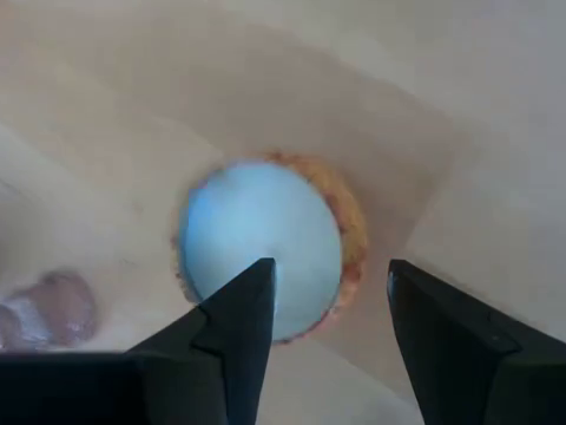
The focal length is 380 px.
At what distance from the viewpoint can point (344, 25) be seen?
0.135 m

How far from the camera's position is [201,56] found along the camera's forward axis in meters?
0.157

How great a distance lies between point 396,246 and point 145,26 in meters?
0.139

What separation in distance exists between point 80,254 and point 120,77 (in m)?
0.087

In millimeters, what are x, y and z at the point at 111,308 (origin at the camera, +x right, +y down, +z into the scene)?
(-82, 46, 188)

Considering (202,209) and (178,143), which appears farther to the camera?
(178,143)

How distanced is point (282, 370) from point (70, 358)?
0.433ft

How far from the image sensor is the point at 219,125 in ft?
0.514

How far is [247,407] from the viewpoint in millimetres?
75

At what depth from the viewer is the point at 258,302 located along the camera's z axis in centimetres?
8.1

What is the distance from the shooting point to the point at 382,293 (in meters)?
0.139

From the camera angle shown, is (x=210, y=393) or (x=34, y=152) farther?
(x=34, y=152)

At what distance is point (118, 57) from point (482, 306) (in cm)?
17.3

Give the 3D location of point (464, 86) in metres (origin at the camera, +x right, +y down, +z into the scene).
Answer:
(0.059, -0.041, 0.122)

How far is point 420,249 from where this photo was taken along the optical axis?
13.2 centimetres

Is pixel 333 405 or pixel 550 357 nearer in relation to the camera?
pixel 550 357

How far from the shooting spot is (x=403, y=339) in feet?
0.304

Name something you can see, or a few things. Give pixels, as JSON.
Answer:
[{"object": "small round holder", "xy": [267, 255]}]
